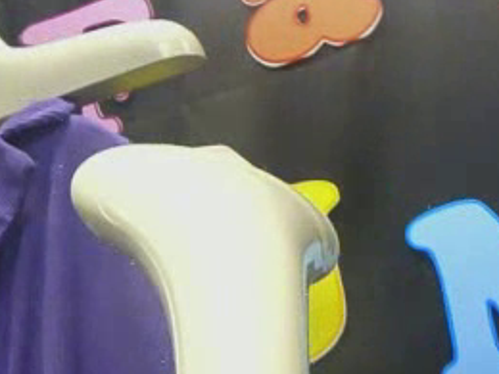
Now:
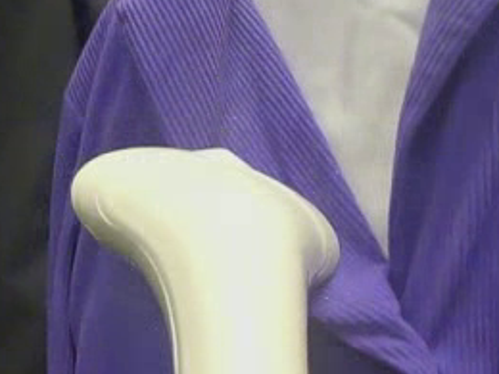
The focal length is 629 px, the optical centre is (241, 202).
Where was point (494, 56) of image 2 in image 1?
[8, 279]
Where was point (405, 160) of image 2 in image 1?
out of view
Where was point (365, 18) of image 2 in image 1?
out of view
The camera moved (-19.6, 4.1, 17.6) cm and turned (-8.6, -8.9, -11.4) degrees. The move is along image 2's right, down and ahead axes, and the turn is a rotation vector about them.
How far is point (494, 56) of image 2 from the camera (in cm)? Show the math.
Same point in image 1: (8, 279)
Lens distortion: too large to triangulate
Estimated depth ≈ 23.8 cm
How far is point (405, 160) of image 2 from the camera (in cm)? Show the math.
Same point in image 1: out of view, so can't triangulate
Estimated depth ≈ 25.0 cm
